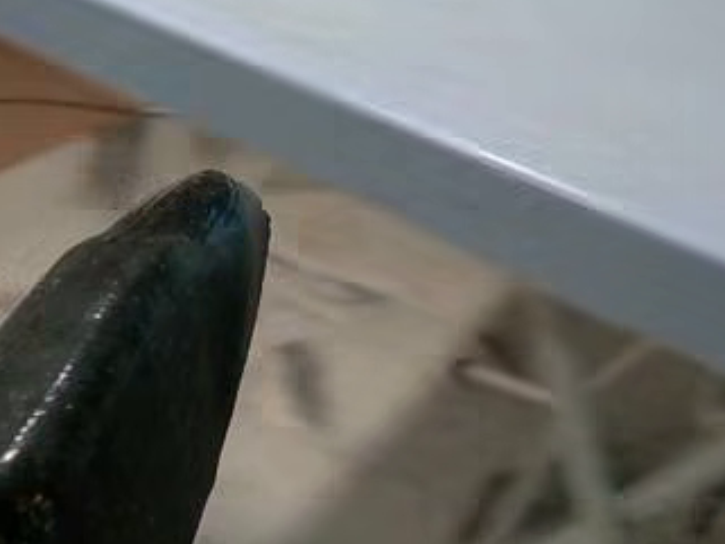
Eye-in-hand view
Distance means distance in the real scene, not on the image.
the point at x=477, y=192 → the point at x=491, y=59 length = 0.069 m
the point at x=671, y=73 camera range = 0.366 m
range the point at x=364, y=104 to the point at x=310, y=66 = 0.030 m
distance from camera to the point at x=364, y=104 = 0.333 m
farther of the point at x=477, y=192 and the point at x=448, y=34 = the point at x=448, y=34
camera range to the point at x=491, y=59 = 0.357 m
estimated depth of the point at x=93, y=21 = 0.394 m
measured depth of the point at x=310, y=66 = 0.347 m
